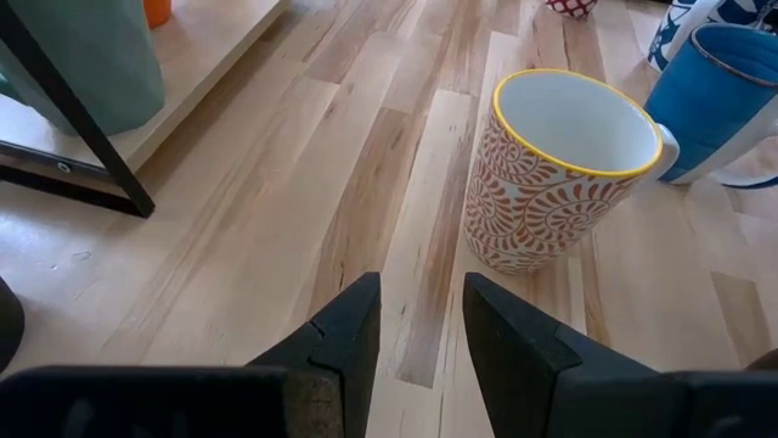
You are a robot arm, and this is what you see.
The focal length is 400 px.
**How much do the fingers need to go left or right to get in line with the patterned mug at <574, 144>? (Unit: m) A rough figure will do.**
0.10 m right

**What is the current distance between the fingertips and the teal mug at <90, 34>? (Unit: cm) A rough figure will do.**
22 cm

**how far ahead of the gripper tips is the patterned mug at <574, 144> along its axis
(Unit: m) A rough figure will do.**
0.15 m

